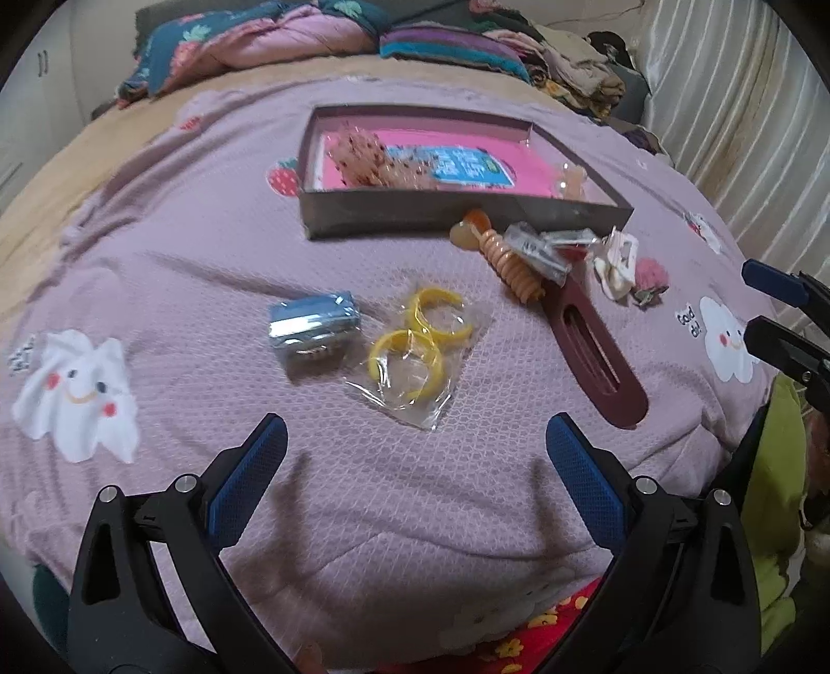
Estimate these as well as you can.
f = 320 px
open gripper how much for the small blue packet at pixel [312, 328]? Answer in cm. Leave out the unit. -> 3.0
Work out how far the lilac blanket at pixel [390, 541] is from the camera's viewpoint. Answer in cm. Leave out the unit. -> 11.4
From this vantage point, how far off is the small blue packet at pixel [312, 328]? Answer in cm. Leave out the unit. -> 14.2
